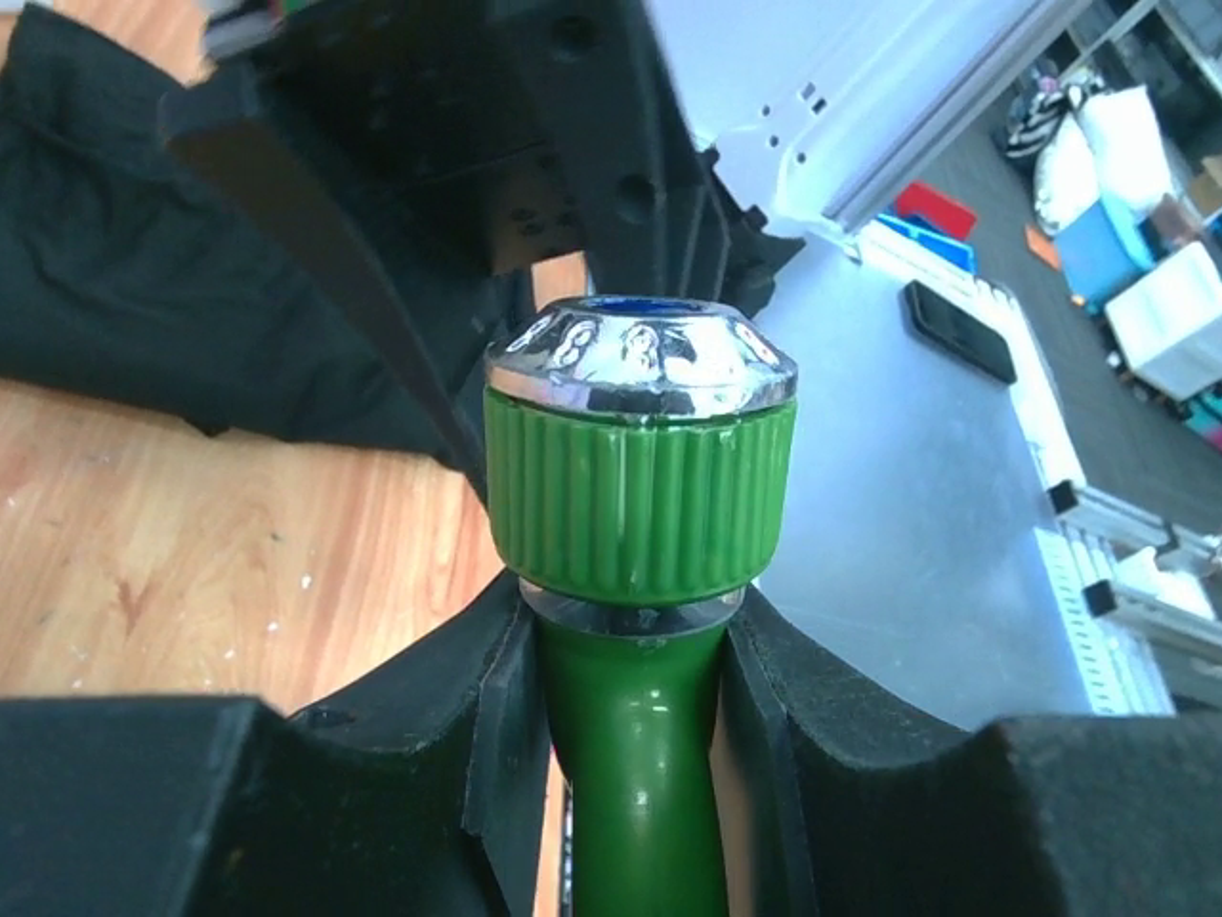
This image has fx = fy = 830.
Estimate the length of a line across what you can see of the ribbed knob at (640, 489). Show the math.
Actual size ≈ 3.4 cm
Edge pixels: (640, 298), (640, 604)
Size in pixels = 604 − 298 = 306 px
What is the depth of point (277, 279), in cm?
42.7
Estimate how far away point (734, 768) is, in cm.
9.6
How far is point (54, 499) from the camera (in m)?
0.343
